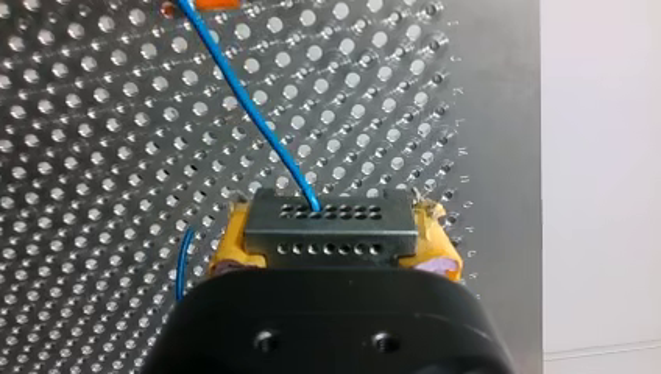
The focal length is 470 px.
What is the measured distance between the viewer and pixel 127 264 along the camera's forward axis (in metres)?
0.362

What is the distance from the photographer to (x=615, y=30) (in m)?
0.418

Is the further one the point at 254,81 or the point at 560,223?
the point at 560,223

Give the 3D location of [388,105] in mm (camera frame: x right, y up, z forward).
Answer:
(39, 66, 327)

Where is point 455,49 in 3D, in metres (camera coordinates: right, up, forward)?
(0.081, 0.099, 0.308)

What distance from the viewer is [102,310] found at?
381mm

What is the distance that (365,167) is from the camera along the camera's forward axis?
1.138 ft

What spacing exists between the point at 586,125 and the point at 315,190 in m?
0.286

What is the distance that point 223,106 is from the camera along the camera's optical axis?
0.311 metres

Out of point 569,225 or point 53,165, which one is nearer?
point 53,165

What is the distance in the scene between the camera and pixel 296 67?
31.8 cm

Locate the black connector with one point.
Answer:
[328,229]

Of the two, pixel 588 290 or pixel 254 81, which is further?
pixel 588 290

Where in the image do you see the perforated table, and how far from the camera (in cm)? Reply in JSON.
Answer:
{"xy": [95, 194], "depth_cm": 33.6}

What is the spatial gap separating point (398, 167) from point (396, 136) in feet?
0.079

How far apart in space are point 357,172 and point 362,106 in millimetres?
49

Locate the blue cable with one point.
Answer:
(242, 94)

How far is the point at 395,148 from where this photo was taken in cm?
34.0

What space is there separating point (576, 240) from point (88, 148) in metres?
0.484

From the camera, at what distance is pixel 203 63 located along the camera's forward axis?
0.302 m
